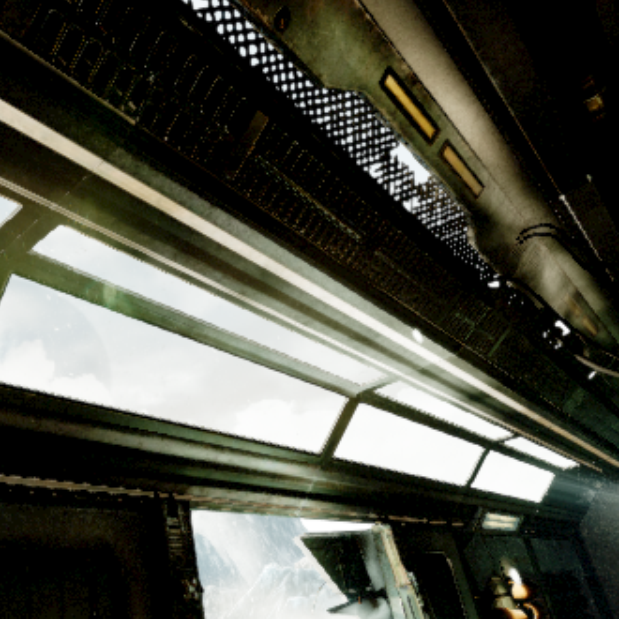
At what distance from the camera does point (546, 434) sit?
8.53m

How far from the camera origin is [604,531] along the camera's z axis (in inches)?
544

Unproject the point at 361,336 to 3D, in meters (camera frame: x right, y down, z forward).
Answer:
(0.34, 0.21, 4.52)

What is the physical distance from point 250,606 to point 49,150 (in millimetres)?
23618

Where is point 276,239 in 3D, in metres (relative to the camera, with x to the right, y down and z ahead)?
(-0.19, -0.36, 3.21)

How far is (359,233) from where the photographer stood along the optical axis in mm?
3661

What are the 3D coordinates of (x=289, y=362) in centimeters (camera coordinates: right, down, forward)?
(-18, 42, 467)

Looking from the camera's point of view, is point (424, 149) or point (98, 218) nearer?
point (98, 218)

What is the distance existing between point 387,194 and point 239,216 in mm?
1033

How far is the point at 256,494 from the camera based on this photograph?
4953 millimetres

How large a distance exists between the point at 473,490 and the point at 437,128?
625 cm

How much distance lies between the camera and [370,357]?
4909mm

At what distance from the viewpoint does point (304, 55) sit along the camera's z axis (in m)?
2.81

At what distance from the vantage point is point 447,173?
3959 mm

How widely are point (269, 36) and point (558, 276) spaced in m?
3.99

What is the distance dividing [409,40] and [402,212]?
3.18 feet

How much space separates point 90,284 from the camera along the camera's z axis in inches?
124

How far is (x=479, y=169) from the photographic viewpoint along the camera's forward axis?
418 centimetres

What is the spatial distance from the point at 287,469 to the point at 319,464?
1.47 feet

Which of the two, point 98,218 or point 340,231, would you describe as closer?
point 98,218
